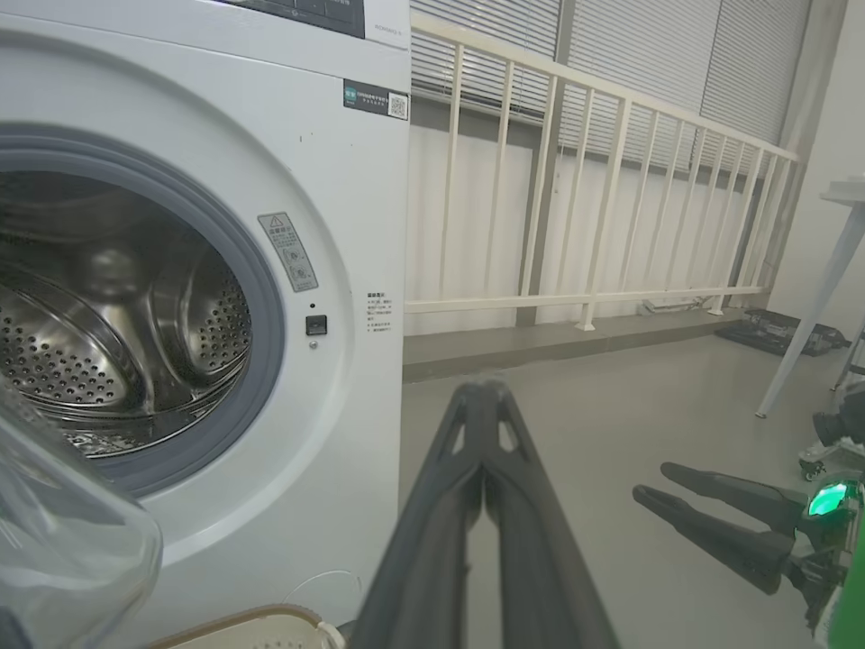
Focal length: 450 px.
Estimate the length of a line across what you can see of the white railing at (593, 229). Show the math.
Physical size ≈ 83.7 cm
Edges: (584, 328), (607, 80)
Apparent size = √((607 - 584)² + (328 - 80)²) = 249 px
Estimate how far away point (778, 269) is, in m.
2.156
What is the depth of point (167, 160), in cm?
35.2
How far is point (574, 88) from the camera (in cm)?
140.6
